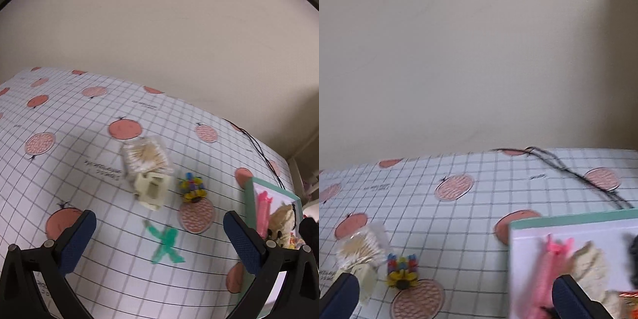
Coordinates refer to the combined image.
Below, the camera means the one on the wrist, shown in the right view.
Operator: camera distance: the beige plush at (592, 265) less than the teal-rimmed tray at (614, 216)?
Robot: yes
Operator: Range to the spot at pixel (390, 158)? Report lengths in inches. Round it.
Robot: 25in
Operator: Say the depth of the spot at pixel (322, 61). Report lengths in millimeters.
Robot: 487mm
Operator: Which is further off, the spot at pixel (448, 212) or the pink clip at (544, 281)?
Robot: the spot at pixel (448, 212)
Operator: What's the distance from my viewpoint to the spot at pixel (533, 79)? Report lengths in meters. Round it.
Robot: 0.46m
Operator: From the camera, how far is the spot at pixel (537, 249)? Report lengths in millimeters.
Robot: 264mm
